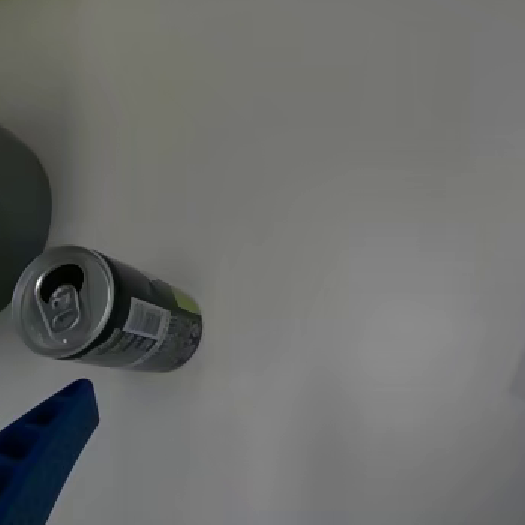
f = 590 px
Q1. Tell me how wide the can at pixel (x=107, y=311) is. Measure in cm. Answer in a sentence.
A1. Width-wise, the can at pixel (x=107, y=311) comes in at 5.0 centimetres.

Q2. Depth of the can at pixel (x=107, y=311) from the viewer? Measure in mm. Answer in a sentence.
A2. Measured from the camera, the can at pixel (x=107, y=311) is 266 millimetres away.

